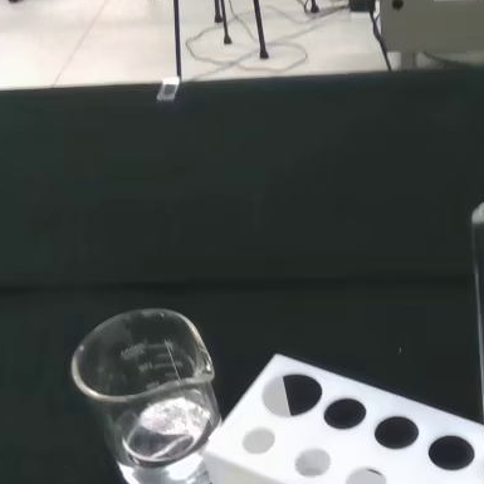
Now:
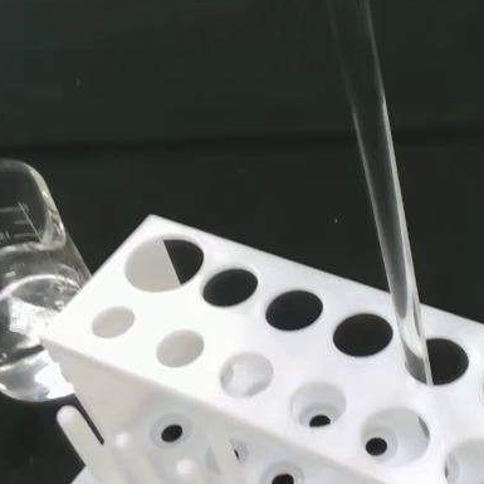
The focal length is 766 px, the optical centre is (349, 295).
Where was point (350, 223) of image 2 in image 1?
[412, 351]
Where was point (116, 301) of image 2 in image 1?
[258, 423]
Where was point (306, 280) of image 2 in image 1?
[403, 409]
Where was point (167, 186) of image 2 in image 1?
[258, 318]
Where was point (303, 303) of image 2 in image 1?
[400, 426]
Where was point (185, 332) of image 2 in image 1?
[315, 449]
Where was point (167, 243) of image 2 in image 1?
[287, 376]
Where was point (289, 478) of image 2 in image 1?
out of view
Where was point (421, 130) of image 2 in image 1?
[465, 272]
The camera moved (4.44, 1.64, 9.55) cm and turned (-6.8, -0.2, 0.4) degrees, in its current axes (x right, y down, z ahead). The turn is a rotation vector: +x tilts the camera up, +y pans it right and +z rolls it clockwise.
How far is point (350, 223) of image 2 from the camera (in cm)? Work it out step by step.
Same point in image 1: (412, 351)
Lens distortion: small
Without the rotation = (412, 351) rotated by (6.8, 0.2, -0.4) degrees = (415, 260)
Disparity in x = 415 - 350 = 65 px
Pixels from centre = 415 - 349 = 66 px
Depth = (focal length * move right - pixels from centre * move ahead) / disparity = (766 * 4.44 - 66 * 9.55) / 65 = (3401.04 - 630.3) / 65 = 2770.74 / 65 = 42.6 cm
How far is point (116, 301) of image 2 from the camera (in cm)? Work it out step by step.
Same point in image 1: (258, 423)
Lens distortion: small
Without the rotation = (258, 423) rotated by (6.8, 0.2, -0.4) degrees = (262, 332)
Disparity in x = 262 - 116 = 146 px
Pixels from centre = 262 - 349 = -87 px
Depth = (focal length * move right - pixels from centre * move ahead) / disparity = (766 * 4.44 - (-87) * 9.55) / 146 = (3401.04 - (-830.85)) / 146 = 4231.89 / 146 = 29.0 cm
